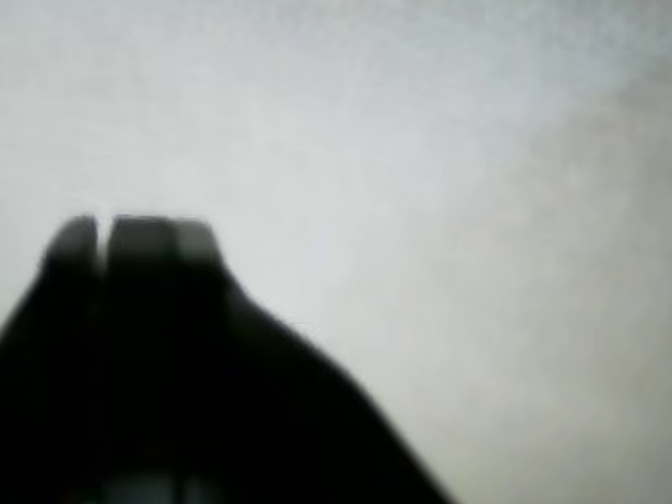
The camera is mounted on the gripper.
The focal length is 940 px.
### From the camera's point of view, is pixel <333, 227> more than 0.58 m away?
Yes

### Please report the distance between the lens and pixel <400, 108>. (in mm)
900 mm

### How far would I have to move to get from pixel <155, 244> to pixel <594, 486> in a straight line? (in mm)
1382 mm

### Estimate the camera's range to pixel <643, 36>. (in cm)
82.4 cm

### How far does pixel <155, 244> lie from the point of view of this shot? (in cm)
9.9 cm

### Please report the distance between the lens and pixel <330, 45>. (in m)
0.852 m

